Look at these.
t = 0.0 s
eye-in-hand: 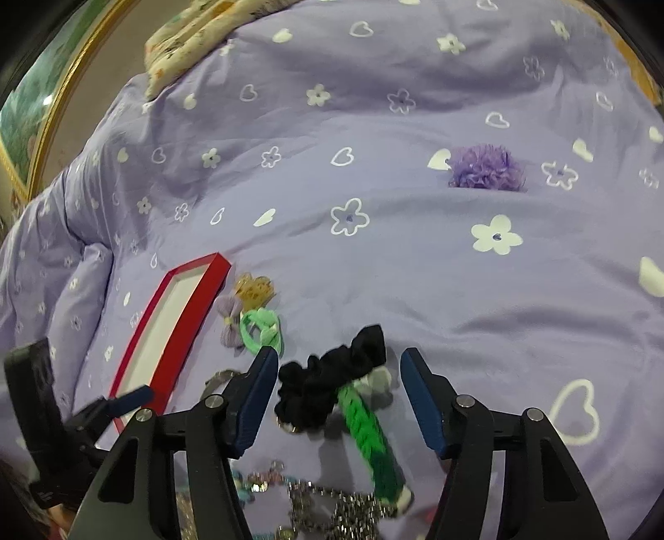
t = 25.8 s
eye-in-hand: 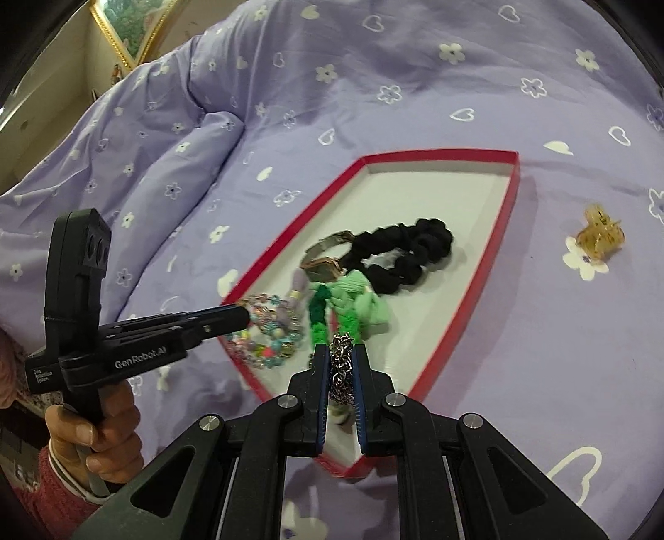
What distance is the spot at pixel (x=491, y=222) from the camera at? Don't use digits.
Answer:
Seven inches.
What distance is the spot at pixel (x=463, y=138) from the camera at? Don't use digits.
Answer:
Ten inches.
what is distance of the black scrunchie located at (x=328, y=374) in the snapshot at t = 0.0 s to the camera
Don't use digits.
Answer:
Five inches.
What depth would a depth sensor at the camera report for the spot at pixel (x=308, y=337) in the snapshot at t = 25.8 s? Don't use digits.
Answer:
Eight inches.
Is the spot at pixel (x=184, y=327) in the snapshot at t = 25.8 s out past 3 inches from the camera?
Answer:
Yes.
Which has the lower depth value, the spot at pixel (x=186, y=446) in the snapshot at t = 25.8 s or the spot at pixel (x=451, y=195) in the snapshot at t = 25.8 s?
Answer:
The spot at pixel (x=186, y=446) in the snapshot at t = 25.8 s.
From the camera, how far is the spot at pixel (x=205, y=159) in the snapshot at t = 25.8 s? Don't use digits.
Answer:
Twenty-two inches.
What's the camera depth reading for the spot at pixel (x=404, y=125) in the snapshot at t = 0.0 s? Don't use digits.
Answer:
Twelve inches.
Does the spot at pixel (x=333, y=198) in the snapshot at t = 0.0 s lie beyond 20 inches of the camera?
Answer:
No.
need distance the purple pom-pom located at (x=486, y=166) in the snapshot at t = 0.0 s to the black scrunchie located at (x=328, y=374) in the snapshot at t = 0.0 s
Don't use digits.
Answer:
Nine inches.
